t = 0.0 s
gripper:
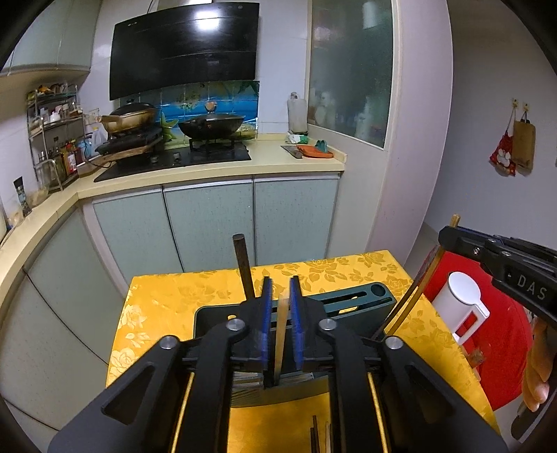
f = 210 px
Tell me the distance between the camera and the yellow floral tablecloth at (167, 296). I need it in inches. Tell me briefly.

Around 15.2 inches.

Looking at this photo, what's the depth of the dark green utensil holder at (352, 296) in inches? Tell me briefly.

About 8.5 inches from the camera.

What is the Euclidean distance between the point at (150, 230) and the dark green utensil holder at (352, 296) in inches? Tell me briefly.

Around 34.3 inches, point to point.

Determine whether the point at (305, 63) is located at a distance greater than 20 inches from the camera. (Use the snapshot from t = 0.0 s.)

yes

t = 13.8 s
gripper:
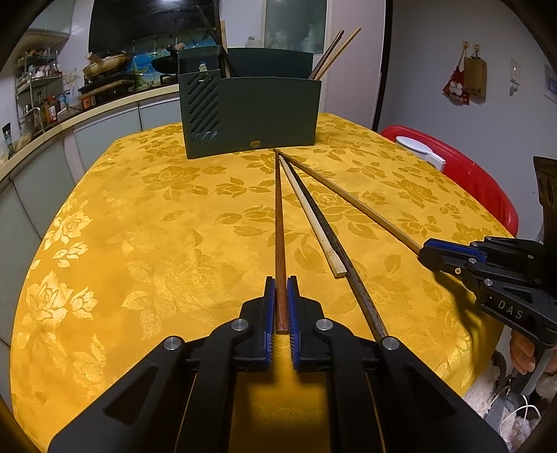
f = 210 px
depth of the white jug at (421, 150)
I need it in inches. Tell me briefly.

Roughly 20.3 inches.

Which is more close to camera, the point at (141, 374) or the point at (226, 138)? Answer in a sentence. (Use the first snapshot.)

The point at (141, 374) is in front.

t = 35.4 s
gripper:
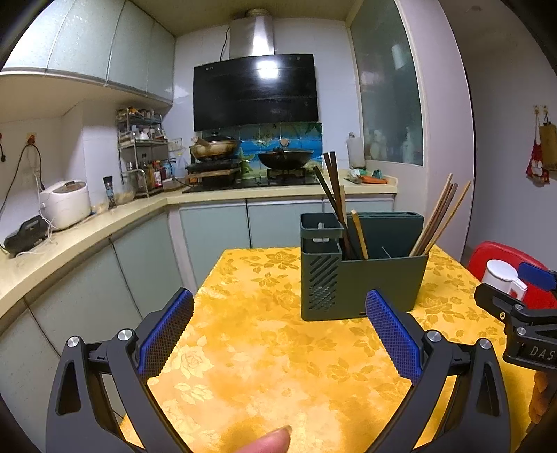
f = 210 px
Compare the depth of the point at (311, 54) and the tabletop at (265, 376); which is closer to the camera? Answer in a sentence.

The tabletop at (265, 376) is closer to the camera.

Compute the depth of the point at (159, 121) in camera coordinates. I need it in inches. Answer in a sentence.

Its depth is about 50.5 inches.

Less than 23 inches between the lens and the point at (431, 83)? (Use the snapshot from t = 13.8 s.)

no

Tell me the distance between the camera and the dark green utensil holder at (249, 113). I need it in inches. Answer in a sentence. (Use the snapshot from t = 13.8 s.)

It's 10.6 inches away.

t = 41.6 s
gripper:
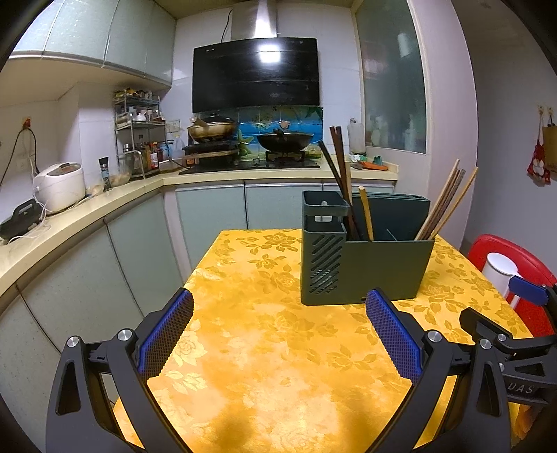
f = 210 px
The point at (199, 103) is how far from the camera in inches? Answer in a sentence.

That's 46.3 inches.

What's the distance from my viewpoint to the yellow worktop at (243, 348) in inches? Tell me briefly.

Approximately 9.8 inches.

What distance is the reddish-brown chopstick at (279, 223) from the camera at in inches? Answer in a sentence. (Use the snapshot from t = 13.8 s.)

The camera is 7.1 inches from the reddish-brown chopstick at (279, 223).

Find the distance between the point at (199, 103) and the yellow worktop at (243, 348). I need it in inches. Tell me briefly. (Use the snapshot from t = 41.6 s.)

Around 57.0 inches, point to point.

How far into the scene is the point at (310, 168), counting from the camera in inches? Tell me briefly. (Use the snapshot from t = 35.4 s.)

Around 57.7 inches.

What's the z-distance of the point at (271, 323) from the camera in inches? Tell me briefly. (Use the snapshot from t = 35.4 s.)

Depth: 13.2 inches.

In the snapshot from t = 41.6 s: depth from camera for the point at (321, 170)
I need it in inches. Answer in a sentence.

I'd estimate 37.9 inches.

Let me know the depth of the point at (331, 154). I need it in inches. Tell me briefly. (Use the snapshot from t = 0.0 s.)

Close to 36.1 inches.

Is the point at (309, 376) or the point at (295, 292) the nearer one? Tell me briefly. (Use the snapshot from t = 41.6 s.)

Going with the point at (309, 376).

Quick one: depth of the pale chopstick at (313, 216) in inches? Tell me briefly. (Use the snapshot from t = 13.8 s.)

7.2 inches, roughly.

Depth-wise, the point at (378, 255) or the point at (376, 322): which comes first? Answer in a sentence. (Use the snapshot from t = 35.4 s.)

The point at (376, 322) sits closer.

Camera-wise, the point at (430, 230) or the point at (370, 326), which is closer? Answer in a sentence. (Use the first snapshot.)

That's the point at (370, 326).

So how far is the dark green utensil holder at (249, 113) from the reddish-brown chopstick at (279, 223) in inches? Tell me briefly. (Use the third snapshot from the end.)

Approximately 7.4 inches.

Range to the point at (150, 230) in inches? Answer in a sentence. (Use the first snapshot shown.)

That's 31.9 inches.

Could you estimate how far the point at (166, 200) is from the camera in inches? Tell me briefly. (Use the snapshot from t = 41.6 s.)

Looks like 39.9 inches.

